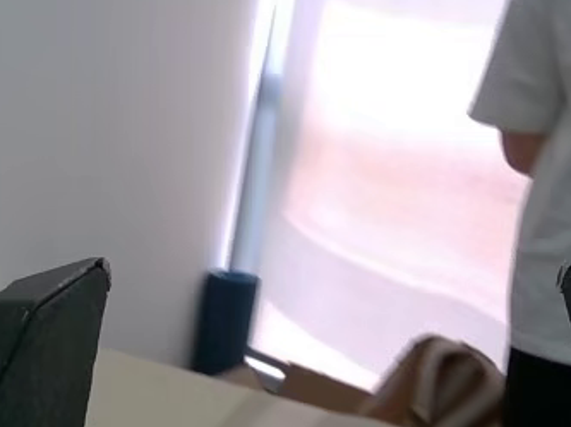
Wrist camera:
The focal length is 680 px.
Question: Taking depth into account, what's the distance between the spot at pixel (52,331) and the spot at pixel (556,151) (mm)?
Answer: 959 millimeters

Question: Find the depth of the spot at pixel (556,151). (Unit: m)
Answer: 0.944 meters

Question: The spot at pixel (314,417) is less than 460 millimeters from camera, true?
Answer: no

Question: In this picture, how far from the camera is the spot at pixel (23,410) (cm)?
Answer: 7.0 centimeters

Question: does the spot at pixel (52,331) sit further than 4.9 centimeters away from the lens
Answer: yes

